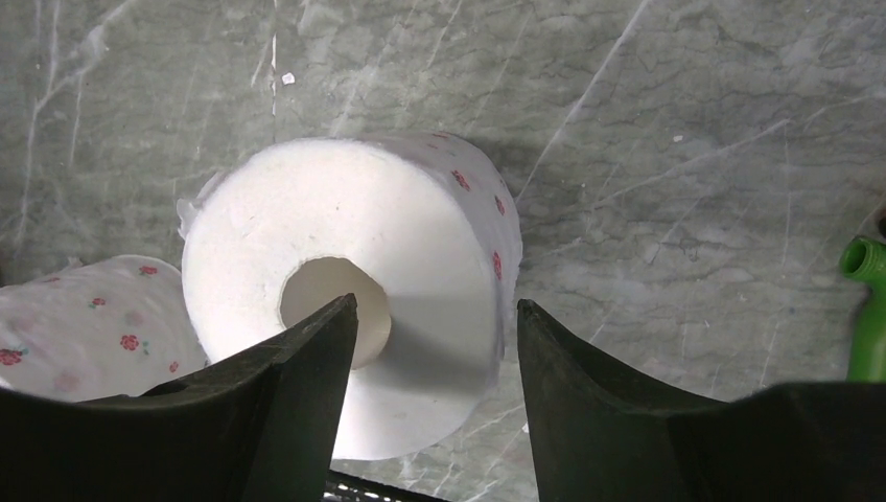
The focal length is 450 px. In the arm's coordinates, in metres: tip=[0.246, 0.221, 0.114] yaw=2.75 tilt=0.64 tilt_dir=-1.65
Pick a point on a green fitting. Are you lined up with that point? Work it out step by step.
Green fitting: at (862, 260)
Going straight down, the gripper lands at: (433, 305)
Offset right in the picture ≈ 0.180 m
Offset up in the picture ≈ -0.004 m
Picture right, in the arm's axes = (cos(yaw), sin(yaw)) = (cos(2.75), sin(2.75)) = (-0.924, 0.382)
Picture up, in the arm's axes = (-sin(yaw), cos(yaw)) = (-0.382, -0.924)
Move = offset right · picture right + offset up · picture up = 0.180 · (-0.924, 0.382) + (-0.004) · (-0.382, -0.924) = (-0.165, 0.072) m
Target = tip + move = (0.246, 0.221) + (-0.165, 0.072) = (0.081, 0.293) m
Length of the move = √((-0.165)² + 0.072²) = 0.180 m
Lined up (within 0.02 m)? 0.180 ≥ 0.02, so no
